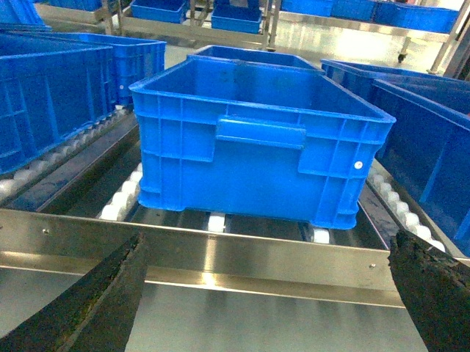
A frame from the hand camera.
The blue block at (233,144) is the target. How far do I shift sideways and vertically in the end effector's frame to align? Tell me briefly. Move the gripper 20 mm left and 70 mm down.
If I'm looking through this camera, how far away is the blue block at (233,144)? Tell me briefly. 358 mm from the camera.
